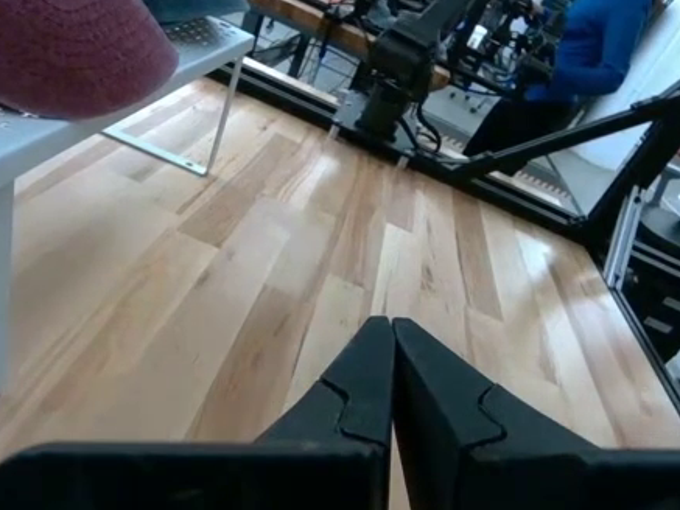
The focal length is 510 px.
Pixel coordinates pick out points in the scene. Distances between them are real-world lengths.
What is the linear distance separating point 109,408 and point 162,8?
238mm

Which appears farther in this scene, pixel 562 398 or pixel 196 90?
pixel 196 90

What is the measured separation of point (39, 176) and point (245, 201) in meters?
0.171

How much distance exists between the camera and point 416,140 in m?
0.750

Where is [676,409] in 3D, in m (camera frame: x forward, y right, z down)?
(0.483, 0.329, 0.151)

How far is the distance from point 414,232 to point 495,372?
0.208 meters

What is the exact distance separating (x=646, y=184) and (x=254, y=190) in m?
0.568

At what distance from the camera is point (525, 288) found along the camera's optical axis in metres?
0.574

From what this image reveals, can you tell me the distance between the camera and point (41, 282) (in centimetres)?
30.9

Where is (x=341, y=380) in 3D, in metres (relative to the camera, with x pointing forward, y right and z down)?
(0.075, 0.000, 0.019)

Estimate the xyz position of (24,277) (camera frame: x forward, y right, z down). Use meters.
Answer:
(0.307, -0.193, 0.014)

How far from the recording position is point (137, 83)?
0.222 metres

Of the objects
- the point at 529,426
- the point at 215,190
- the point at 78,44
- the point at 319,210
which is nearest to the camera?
the point at 529,426

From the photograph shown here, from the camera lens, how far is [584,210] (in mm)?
860

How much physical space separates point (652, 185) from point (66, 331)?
76.3 cm

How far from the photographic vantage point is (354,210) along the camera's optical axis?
1.847 ft

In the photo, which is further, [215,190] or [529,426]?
[215,190]

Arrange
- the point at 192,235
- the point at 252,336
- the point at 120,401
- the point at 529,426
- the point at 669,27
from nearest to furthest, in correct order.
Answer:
the point at 529,426, the point at 120,401, the point at 252,336, the point at 192,235, the point at 669,27

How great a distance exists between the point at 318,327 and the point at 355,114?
0.477 metres

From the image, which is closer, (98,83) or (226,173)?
(98,83)

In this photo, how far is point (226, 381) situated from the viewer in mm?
302

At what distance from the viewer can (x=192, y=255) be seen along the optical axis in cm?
38.8

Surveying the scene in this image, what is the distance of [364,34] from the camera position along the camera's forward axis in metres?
1.720
